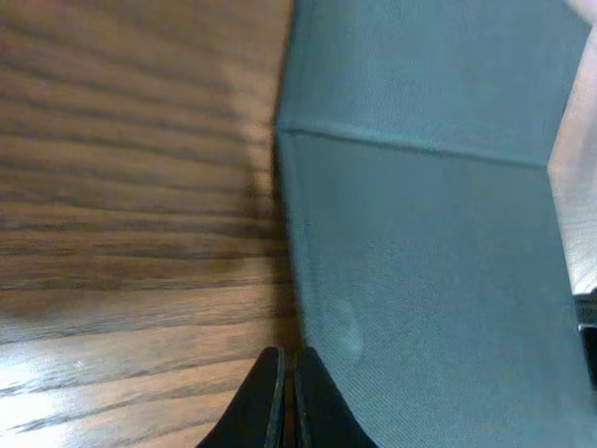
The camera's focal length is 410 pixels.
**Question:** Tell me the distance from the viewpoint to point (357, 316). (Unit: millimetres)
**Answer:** 131 millimetres

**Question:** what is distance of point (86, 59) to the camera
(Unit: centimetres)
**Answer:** 7.4 centimetres

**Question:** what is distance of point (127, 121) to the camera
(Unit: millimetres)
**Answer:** 82 millimetres

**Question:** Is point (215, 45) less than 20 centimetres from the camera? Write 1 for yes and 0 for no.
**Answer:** 1

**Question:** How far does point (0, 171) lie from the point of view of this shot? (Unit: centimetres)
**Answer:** 7.1 centimetres

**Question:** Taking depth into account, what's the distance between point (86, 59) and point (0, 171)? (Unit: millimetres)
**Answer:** 26 millimetres

